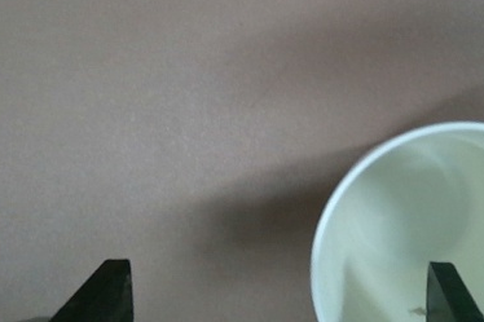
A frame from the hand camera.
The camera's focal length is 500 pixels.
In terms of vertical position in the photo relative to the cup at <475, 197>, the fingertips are further down.
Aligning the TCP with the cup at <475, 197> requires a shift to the right.
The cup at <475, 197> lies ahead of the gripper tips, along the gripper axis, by 4.4 centimeters.
